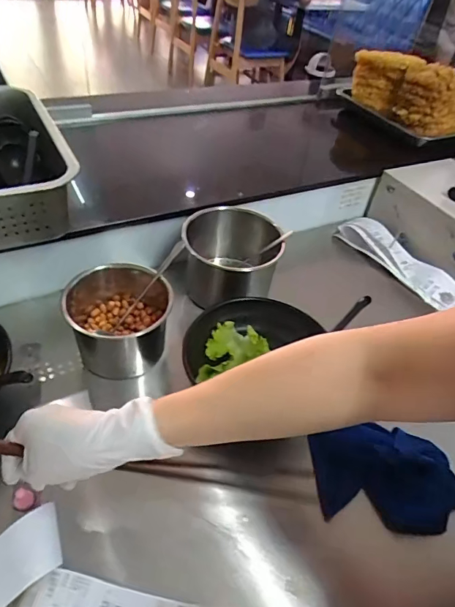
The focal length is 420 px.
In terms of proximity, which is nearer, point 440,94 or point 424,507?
point 424,507

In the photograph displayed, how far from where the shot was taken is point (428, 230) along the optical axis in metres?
0.769

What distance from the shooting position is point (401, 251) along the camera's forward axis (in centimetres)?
79.5

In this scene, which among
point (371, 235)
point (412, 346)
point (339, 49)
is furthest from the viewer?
point (339, 49)

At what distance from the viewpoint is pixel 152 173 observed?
125.8cm

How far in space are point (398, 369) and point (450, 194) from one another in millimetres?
598

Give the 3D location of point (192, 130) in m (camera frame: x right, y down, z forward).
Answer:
(-0.086, -0.427, 1.045)

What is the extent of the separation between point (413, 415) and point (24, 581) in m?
0.369

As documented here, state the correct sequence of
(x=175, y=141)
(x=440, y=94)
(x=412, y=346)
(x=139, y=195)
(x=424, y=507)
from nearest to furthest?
(x=412, y=346)
(x=424, y=507)
(x=440, y=94)
(x=175, y=141)
(x=139, y=195)

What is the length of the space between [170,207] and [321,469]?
1.120m

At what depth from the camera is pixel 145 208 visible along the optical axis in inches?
55.09

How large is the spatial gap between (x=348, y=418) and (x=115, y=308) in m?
0.380

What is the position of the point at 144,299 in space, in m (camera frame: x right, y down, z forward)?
(-0.121, -0.006, 0.619)

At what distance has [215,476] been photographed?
410 millimetres

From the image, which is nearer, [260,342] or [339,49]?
[260,342]

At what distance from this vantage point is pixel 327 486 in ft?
1.547

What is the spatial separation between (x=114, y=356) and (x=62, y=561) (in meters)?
0.243

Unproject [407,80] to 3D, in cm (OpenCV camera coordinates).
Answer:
(39.7, -49.2, 93.2)

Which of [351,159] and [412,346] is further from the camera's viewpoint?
[351,159]

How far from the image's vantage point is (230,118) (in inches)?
39.94

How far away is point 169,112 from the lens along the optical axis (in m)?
0.947

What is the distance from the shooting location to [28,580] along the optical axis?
38.3cm

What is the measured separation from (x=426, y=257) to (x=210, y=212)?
16.35 inches
